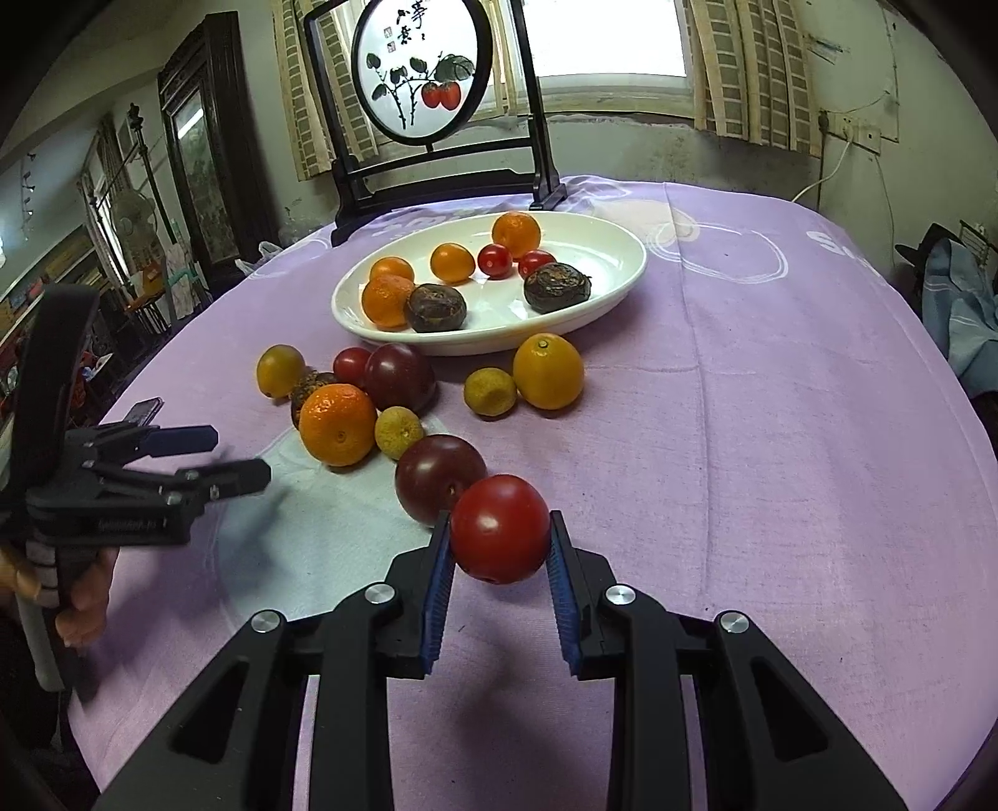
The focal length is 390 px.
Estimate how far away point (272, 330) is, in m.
0.345
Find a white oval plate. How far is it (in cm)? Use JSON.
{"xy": [600, 249], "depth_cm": 31.0}
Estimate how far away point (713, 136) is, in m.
0.696
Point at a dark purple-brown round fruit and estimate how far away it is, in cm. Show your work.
Location: (441, 466)
Edges: (401, 504), (468, 443)
Size in pixels = √((468 - 401)² + (504 - 443)²) = 91 px
Actual size ≈ 3.7 cm
Distance from the camera = focal length · actual size / size in pixels = 390 · 3.7 / 91 = 15.9 cm
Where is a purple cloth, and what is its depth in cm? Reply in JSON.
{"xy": [771, 446], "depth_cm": 15.8}
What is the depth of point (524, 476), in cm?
17.6
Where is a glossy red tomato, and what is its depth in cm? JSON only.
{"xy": [531, 260], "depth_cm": 27.5}
